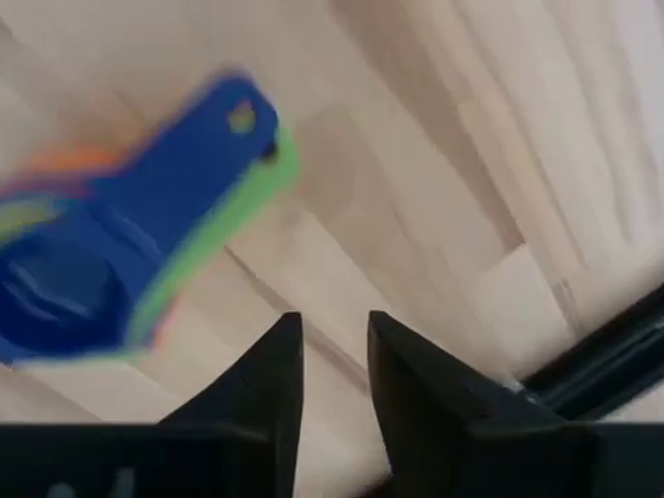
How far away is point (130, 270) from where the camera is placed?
15.0 cm

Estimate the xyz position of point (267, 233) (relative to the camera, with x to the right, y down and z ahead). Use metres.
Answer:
(-0.035, -0.009, 0.239)

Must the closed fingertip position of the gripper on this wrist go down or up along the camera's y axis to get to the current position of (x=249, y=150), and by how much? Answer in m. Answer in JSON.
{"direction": "up", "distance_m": 0.053}

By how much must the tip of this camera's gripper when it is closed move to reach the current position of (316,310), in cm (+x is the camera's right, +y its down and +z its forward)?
(-1.1, 1.8, 16.0)

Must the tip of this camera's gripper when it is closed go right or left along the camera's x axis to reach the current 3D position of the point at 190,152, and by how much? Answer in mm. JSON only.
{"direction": "left", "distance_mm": 48}

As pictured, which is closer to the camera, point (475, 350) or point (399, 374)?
point (399, 374)

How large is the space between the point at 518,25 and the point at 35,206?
0.758 feet

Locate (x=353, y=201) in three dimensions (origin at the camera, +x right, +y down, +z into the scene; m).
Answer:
(0.011, -0.026, 0.246)

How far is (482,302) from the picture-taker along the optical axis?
306 millimetres

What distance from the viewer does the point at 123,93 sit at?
0.189 meters

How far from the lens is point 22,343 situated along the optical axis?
0.501 ft

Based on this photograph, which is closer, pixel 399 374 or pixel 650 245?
pixel 399 374

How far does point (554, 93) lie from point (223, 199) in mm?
197

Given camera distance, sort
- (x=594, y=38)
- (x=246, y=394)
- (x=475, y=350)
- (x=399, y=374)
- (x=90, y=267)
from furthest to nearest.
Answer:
(x=475, y=350) → (x=594, y=38) → (x=90, y=267) → (x=399, y=374) → (x=246, y=394)

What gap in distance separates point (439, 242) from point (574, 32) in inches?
5.05

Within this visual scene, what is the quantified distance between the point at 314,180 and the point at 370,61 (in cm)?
6.3

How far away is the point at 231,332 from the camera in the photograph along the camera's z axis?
260mm

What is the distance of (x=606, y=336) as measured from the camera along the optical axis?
349 mm

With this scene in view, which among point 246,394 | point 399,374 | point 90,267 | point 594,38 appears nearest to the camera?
point 246,394

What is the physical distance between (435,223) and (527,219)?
6.3 cm

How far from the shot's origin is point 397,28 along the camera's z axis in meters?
0.213

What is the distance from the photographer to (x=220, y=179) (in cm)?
15.2

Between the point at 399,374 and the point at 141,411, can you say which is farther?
the point at 141,411

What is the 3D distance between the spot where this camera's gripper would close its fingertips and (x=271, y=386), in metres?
0.044

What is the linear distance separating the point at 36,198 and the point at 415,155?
0.179 metres

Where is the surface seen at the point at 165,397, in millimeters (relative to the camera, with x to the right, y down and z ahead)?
(-102, 91, 266)

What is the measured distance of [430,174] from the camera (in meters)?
0.252
